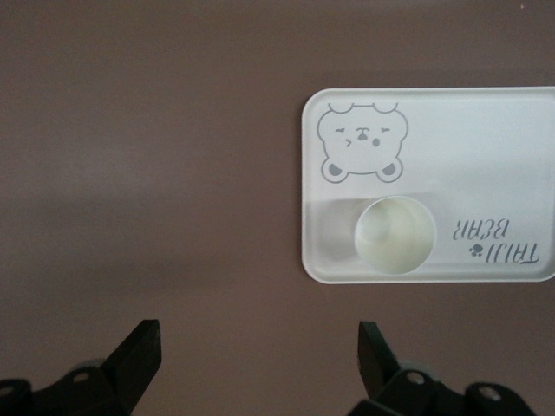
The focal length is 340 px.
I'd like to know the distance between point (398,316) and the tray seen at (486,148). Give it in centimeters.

~22.2cm

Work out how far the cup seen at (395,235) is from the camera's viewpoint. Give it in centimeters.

~39.3cm

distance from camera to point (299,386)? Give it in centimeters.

~42.0cm

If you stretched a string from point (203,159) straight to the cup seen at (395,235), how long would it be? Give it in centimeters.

~24.1cm

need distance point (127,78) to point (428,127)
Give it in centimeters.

~34.8cm

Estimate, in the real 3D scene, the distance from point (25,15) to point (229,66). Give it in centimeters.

~23.3cm

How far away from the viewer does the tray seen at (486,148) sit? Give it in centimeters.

~38.3cm

